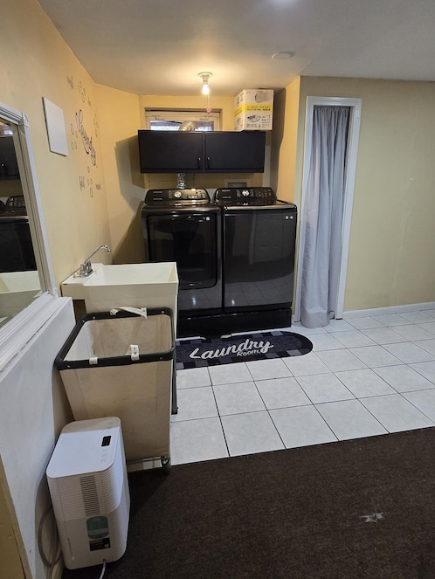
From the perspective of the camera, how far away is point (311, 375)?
7.58 ft

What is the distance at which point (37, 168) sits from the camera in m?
1.28

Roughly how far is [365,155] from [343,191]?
1.27ft

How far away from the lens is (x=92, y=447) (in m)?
1.14

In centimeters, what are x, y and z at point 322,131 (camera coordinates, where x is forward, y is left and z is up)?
(256, -98, 149)

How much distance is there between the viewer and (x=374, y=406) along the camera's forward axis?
2005 millimetres

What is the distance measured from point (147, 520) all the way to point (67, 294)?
1.15m

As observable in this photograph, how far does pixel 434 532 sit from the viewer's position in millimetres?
1320

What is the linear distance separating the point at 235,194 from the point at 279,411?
2.07m

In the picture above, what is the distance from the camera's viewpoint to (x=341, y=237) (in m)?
2.94

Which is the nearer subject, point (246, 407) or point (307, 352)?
point (246, 407)

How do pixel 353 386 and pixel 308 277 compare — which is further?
pixel 308 277

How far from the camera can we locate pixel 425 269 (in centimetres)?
331

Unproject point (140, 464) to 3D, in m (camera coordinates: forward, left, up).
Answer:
(1.59, 0.42, -0.93)

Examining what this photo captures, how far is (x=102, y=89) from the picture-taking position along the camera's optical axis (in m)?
2.56

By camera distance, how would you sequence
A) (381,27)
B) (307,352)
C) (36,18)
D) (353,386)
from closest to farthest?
(36,18) < (381,27) < (353,386) < (307,352)

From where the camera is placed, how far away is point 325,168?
2660mm

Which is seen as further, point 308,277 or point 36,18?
point 308,277

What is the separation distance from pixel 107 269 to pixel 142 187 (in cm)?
136

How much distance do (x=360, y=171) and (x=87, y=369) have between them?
9.60 ft

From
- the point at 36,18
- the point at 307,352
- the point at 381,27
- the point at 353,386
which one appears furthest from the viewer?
the point at 307,352

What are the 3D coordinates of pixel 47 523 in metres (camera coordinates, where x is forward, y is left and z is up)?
(1.11, 0.63, -0.86)

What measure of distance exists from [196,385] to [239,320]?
2.99 ft
